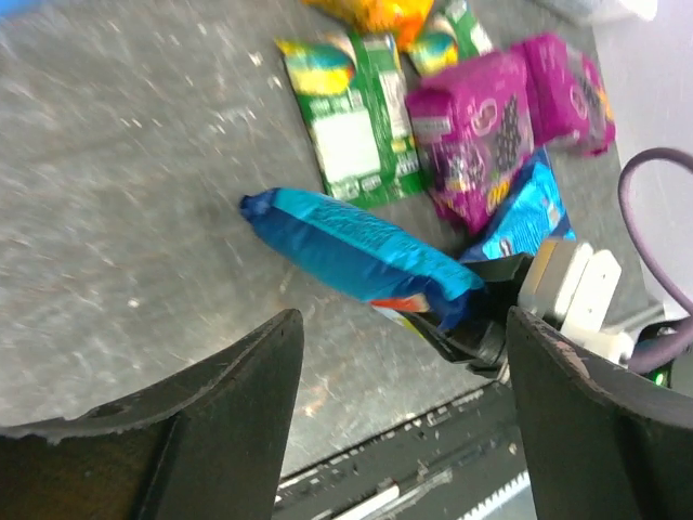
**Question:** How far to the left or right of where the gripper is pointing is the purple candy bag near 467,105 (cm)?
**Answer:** 5.8 centimetres right, more or less.

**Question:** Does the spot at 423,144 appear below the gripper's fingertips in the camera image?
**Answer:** No.

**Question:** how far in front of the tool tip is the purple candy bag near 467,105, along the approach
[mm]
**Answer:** I'd say 309 millimetres.

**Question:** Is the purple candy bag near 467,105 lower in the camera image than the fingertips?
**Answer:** No.

